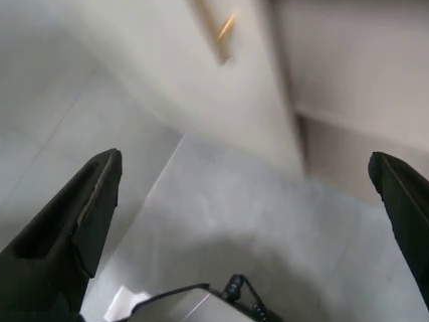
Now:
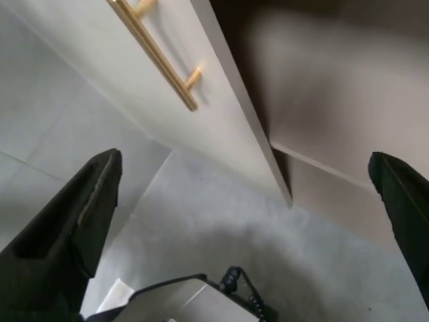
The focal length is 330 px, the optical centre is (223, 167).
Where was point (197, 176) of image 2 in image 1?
[209, 161]
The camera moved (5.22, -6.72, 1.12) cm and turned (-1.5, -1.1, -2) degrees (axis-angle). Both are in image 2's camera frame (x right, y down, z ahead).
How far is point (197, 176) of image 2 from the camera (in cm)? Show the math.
Match in image 1: (209, 161)
Lens distortion: small
Without the rotation = (209, 161) rotated by (1.5, 1.1, 2) degrees = (216, 152)
Parallax in y = 152 - 176 = -24 px
Pixels from centre = 152 - 167 = -15 px
Depth = (focal length × move down - pixels from centre × move ahead) / parallax = (330 × (-6.72) - (-15) × 1.12) / (-24) = (-2217.6 - (-16.8)) / (-24) = -2200.8 / (-24) = 91.7 cm
